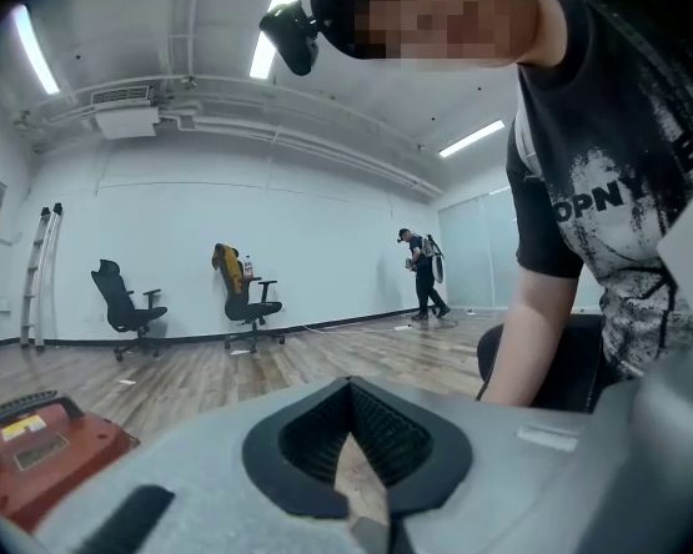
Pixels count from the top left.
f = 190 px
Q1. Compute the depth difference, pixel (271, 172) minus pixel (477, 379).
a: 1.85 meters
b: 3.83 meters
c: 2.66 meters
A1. a

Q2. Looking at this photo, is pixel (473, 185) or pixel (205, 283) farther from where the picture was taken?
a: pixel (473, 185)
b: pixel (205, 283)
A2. a

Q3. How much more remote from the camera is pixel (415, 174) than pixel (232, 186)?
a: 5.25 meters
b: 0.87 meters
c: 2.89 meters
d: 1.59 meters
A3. d

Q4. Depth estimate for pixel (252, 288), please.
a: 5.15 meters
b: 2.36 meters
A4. b

